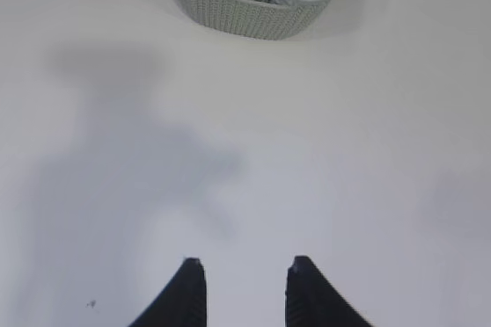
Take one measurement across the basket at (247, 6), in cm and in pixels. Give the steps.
Physical size ≈ 13.0 cm
Edges: (184, 12), (320, 12)
Size in the image = 320 - 184 = 136 px
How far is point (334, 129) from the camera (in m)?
0.42
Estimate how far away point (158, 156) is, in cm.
39.2
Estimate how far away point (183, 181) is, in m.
0.39
